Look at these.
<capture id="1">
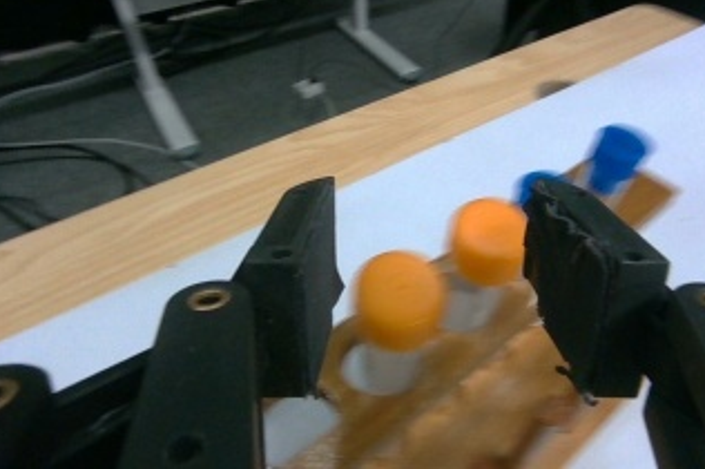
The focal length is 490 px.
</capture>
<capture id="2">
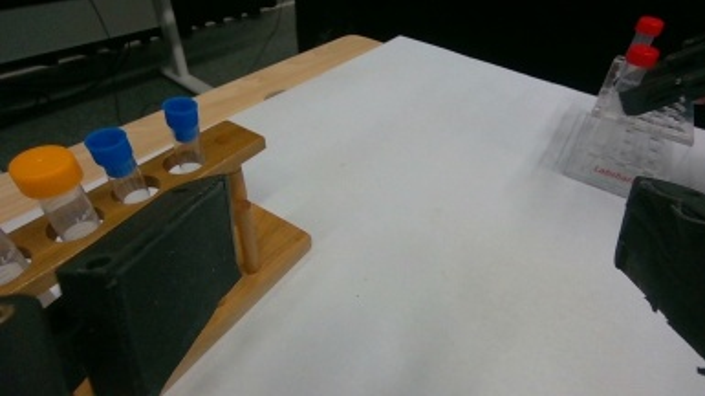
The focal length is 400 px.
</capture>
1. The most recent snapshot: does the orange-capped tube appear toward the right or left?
left
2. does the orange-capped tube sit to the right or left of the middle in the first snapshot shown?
right
